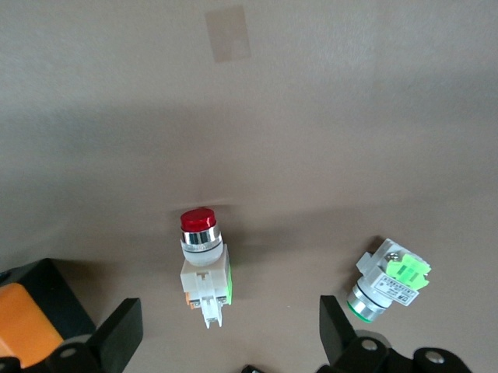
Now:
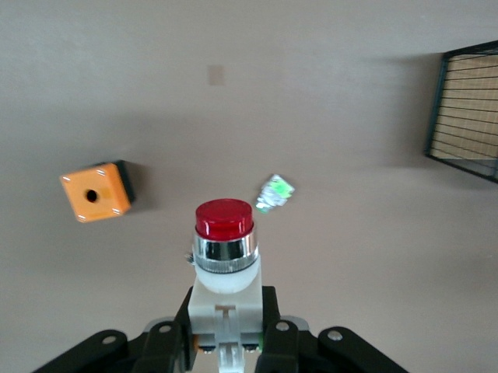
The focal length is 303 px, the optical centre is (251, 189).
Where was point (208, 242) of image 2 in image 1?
moved
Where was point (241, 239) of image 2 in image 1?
moved
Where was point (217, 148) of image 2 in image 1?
[251, 202]
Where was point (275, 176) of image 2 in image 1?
[391, 246]
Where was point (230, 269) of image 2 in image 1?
moved
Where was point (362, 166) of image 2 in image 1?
out of view
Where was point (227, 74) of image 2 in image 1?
[255, 28]
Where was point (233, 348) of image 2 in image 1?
moved
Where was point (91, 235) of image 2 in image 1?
out of view
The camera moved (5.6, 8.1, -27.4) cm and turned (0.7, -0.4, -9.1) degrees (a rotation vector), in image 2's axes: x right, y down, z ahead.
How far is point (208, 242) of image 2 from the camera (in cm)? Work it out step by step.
Match in image 1: it moved, so can't triangulate
Depth by eye ≈ 11.7 cm
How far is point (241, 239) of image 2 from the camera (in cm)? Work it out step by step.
Match in image 1: it moved, so can't triangulate
Depth by eye ≈ 11.9 cm
